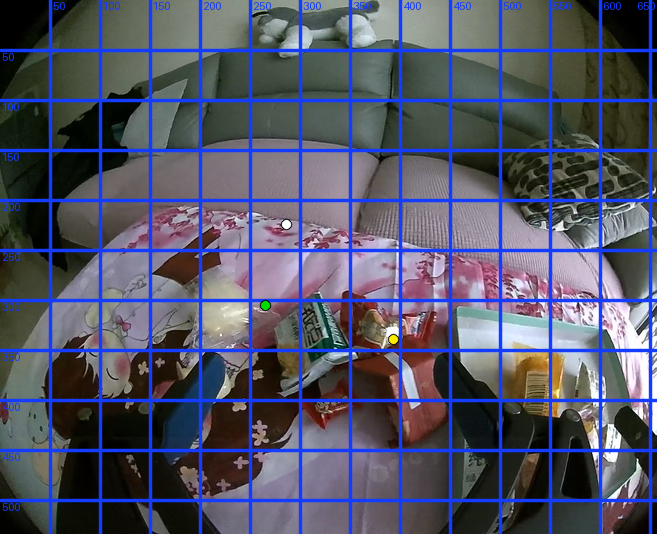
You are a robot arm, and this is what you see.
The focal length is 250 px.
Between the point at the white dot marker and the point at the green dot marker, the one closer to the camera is the point at the green dot marker.
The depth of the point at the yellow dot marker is 18.2 centimetres.
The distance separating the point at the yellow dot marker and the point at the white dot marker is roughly 25.0 centimetres.
